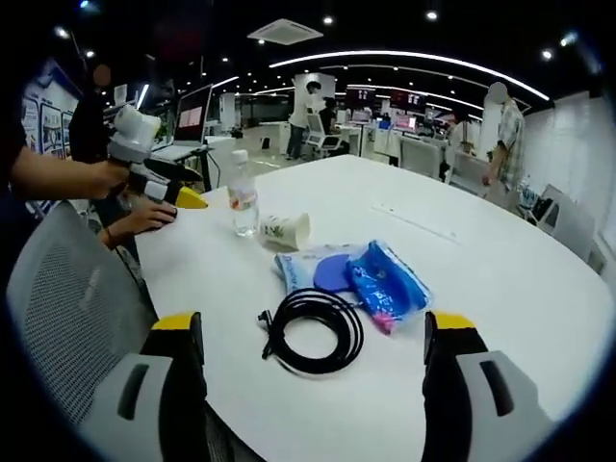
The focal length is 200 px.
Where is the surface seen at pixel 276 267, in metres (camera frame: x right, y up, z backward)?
(-0.062, -0.070, -0.353)

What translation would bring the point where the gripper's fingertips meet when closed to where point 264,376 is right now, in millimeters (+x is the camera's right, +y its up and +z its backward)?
(-67, -118, -58)

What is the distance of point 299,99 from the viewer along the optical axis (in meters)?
3.249

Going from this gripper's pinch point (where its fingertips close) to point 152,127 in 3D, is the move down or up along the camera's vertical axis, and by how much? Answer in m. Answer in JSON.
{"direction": "up", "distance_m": 0.193}

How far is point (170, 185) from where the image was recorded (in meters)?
0.231

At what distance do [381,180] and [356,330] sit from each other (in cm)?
71.0

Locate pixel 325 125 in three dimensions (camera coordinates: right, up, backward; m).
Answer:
(0.217, 1.595, -2.903)

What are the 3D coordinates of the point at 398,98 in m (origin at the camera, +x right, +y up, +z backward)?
(1.372, 2.034, -2.531)

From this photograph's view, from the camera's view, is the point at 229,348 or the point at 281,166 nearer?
the point at 229,348

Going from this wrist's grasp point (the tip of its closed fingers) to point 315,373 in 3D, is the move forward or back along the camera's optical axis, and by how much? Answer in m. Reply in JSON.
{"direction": "forward", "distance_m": 0.066}

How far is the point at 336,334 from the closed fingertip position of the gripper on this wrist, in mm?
145

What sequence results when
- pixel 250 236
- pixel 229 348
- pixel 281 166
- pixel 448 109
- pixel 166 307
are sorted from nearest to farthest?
pixel 229 348 < pixel 166 307 < pixel 250 236 < pixel 281 166 < pixel 448 109

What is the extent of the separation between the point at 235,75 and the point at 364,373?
663.6cm

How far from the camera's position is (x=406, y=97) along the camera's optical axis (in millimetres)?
2465

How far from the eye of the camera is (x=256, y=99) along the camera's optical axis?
4.997 metres

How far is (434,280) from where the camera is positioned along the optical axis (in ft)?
1.073

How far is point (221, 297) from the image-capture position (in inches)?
11.09

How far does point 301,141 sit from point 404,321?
3913 mm

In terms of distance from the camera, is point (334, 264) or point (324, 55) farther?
point (324, 55)

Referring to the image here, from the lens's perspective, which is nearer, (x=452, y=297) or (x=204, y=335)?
(x=204, y=335)

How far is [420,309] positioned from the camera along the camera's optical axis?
232 mm

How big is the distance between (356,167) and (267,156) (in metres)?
3.667

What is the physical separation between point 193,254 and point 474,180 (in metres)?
2.441

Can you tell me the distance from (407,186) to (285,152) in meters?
3.864

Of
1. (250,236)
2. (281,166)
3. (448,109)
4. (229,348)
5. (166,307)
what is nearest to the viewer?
(229,348)

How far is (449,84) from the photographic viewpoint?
12.121ft

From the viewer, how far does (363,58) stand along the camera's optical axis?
12.573ft
